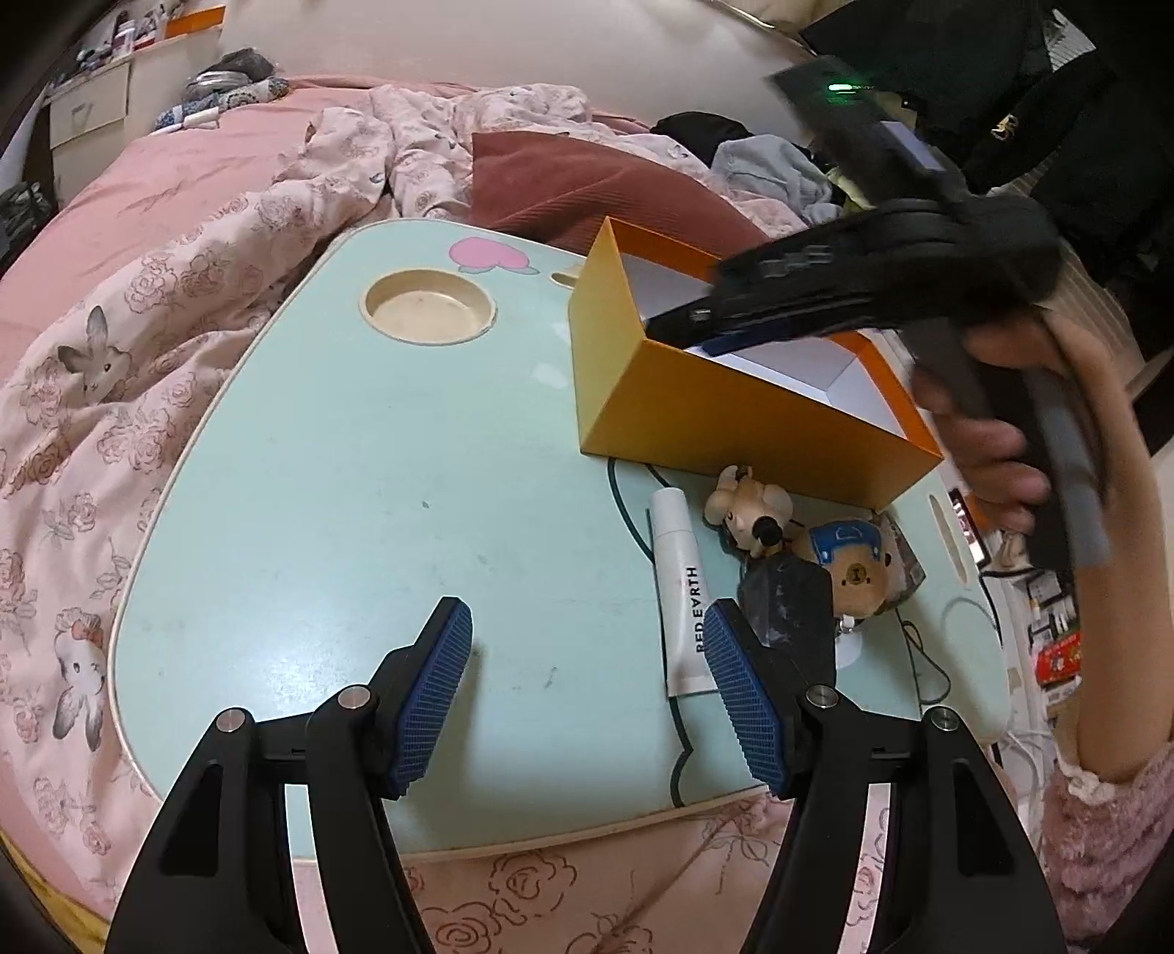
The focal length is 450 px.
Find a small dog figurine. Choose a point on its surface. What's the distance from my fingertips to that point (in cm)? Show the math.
Where the fingertips would meet: at (583, 609), depth ~ 13.1 cm
Small dog figurine: at (749, 507), depth ~ 18.4 cm
Forward = object depth - fingertip depth = 18.4 - 13.1 = 5.3 cm
Right of the fingertips ~ 7.1 cm
Down from the fingertips ~ -2.8 cm
Straight-line distance = sqrt(forward**2 + right**2 + down**2) = sqrt(5.3**2 + 7.1**2 + (-2.8)**2) = 9.3 cm
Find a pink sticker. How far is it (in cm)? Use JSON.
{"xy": [489, 254], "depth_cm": 27.1}
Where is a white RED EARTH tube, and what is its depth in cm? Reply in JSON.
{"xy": [687, 595], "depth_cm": 16.1}
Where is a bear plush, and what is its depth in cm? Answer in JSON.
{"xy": [852, 566], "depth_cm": 18.4}
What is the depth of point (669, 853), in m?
0.114
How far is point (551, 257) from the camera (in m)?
0.298
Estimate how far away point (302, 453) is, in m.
0.149
